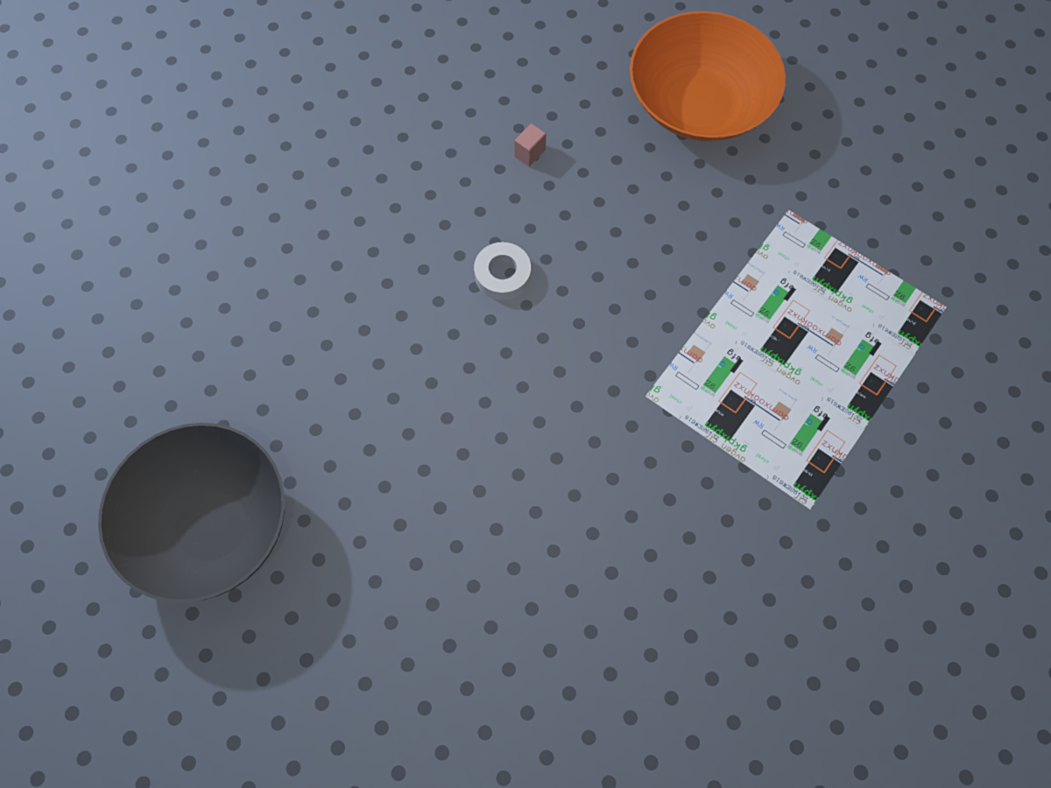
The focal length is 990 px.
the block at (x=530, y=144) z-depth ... 1159 mm
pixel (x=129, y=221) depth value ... 1157 mm
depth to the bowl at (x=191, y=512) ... 1027 mm
